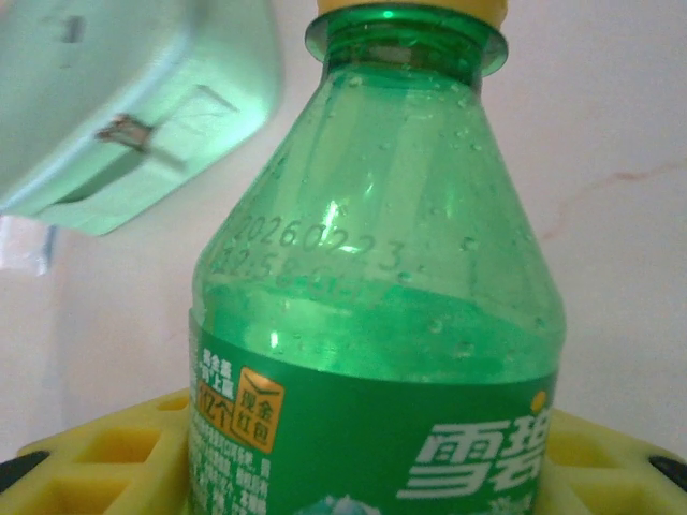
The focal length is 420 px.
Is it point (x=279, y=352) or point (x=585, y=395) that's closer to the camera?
Point (x=279, y=352).
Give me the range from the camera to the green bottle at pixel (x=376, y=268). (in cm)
5.0 centimetres.
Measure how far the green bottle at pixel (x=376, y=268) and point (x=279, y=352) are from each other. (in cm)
1.5 centimetres.
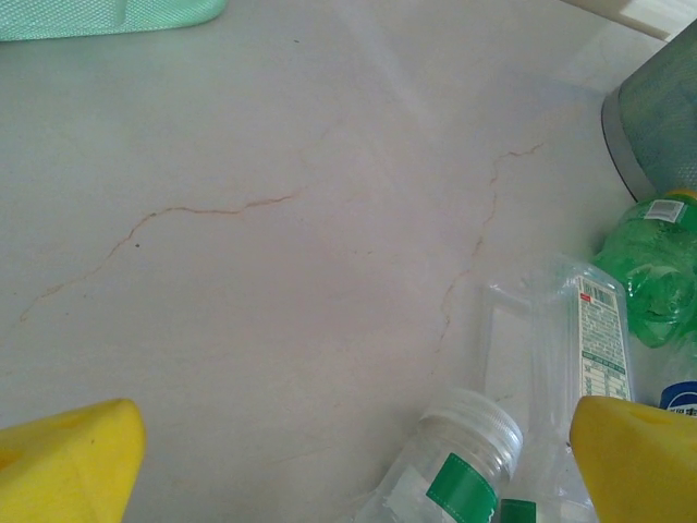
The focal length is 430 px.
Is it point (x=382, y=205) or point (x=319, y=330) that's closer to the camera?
Point (x=319, y=330).
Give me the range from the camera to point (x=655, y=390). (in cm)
28.1 centimetres.
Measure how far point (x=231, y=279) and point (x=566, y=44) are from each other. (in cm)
43.8 centimetres.
